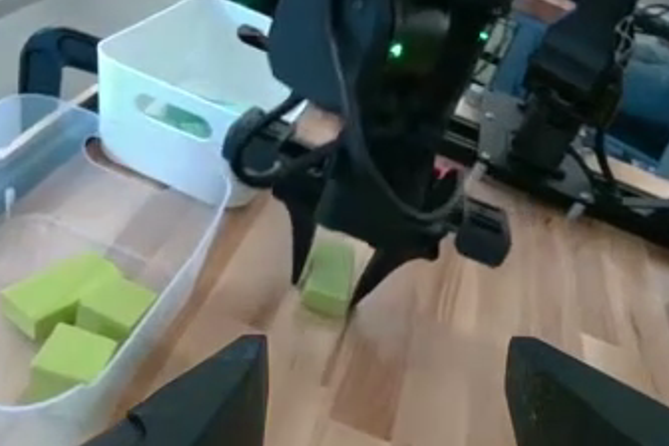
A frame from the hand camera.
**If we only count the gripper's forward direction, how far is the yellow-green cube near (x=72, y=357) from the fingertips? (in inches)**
The yellow-green cube near (x=72, y=357): 6.6 inches.

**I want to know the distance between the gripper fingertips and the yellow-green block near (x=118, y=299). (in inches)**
My estimate: 10.1 inches.

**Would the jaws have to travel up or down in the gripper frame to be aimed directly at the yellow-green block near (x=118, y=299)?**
Move down.

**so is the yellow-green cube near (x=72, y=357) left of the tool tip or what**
Yes

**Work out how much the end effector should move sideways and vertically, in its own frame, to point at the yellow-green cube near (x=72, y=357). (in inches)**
You'd move 5.3 inches left and 3.6 inches down.

